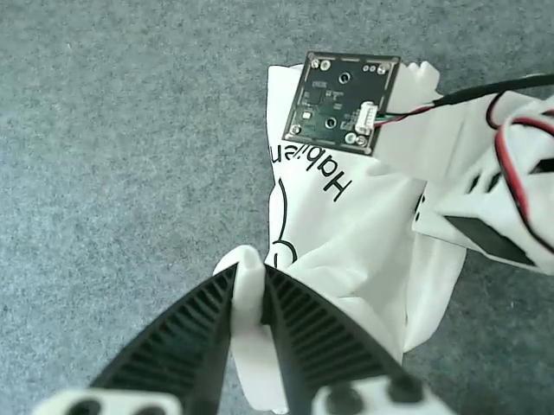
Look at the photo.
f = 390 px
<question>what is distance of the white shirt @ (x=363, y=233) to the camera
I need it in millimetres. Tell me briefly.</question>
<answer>Roughly 239 mm from the viewpoint.</answer>
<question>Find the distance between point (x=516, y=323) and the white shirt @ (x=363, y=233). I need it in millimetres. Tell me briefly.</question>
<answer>Looks like 122 mm.</answer>
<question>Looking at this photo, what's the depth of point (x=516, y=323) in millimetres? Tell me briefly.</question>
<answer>It's 258 mm away.</answer>
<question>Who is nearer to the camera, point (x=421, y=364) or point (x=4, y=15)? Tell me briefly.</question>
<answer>Point (x=421, y=364) sits closer.</answer>
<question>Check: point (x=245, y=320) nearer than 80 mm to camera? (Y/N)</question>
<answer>N</answer>
